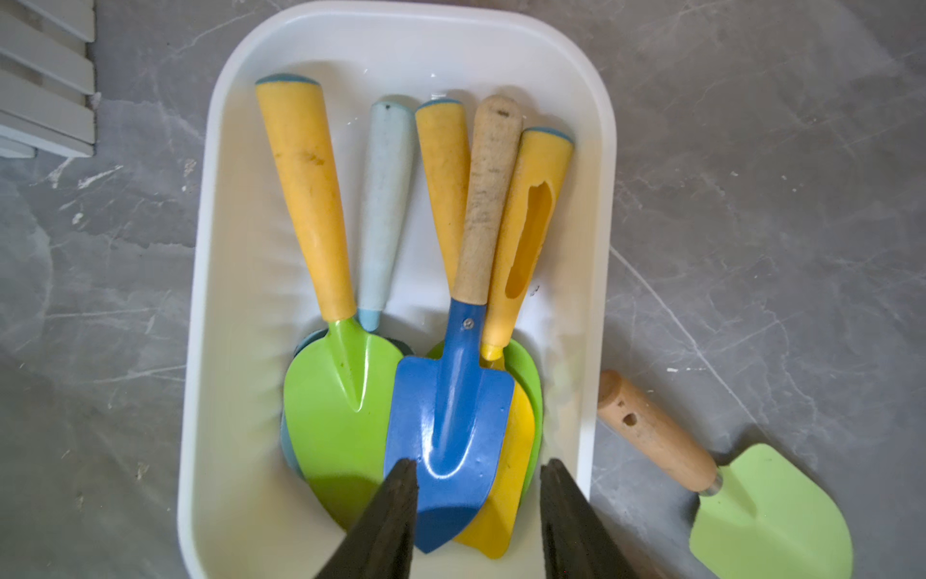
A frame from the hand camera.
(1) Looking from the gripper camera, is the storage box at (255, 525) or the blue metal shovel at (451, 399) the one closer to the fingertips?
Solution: the blue metal shovel
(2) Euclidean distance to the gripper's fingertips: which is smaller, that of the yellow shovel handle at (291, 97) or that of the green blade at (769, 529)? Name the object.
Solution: the yellow shovel handle
